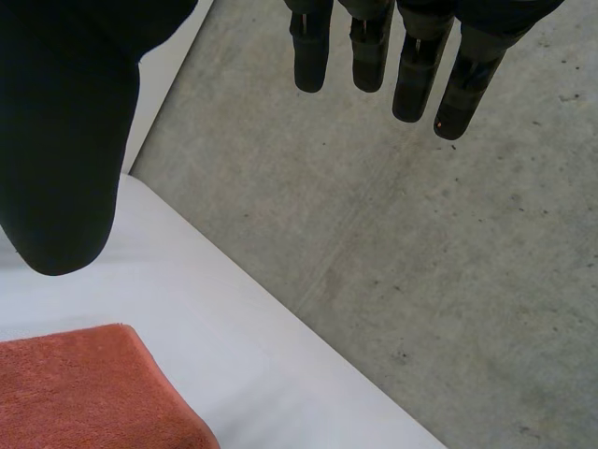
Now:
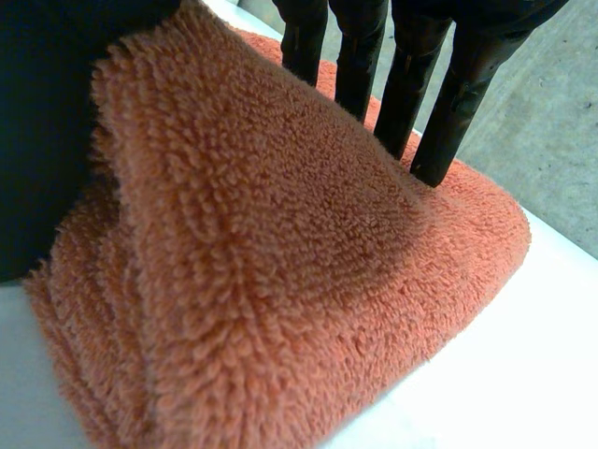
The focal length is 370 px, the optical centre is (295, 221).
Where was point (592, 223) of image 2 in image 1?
[388, 371]
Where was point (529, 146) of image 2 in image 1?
[343, 309]
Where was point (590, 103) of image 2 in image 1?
[376, 281]
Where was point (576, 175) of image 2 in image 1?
[374, 333]
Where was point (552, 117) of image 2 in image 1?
[355, 289]
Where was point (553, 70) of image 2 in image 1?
[351, 255]
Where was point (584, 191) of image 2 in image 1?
[380, 346]
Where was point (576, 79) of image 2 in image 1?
[365, 263]
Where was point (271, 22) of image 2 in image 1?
[156, 190]
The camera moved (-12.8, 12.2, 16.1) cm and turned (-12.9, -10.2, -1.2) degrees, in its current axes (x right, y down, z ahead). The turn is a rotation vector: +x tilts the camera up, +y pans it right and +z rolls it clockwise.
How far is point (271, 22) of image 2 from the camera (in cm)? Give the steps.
Same point in image 1: (156, 190)
Lens distortion: small
With the camera's turn undone = (156, 190) rotated by (12.9, 10.2, 1.2) degrees = (224, 104)
Disparity in y = 104 - 22 = 82 px
Pixels from centre = 104 - 221 = -117 px
Depth = (focal length · move down - pixels from centre · move ahead) / disparity = (370 · 12.2 - (-117) · 16.1) / 82 = (4514 - (-1883.7)) / 82 = 6397.7 / 82 = 78.0 cm
